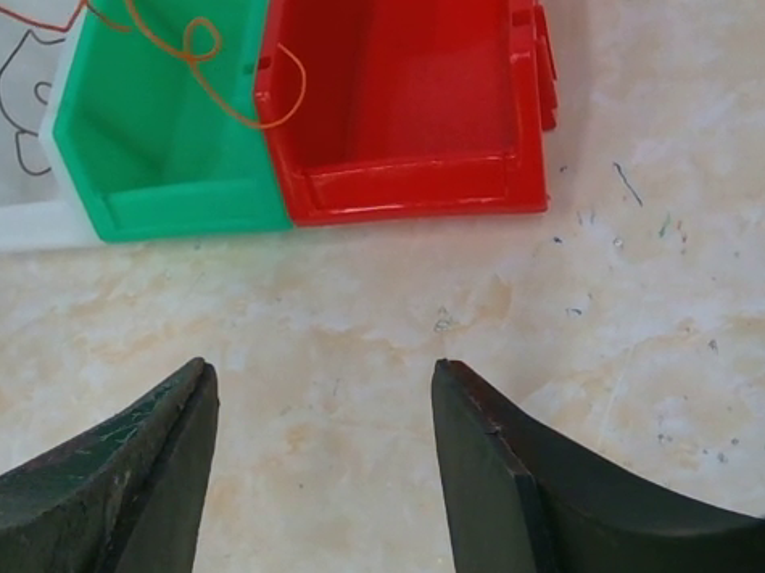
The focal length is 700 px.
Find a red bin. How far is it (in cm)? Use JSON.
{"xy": [408, 21], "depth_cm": 38.5}
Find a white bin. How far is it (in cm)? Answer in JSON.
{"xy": [5, 210], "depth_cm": 40.5}
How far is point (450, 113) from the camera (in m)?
0.35
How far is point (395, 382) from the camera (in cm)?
31.9
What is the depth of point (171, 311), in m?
0.39
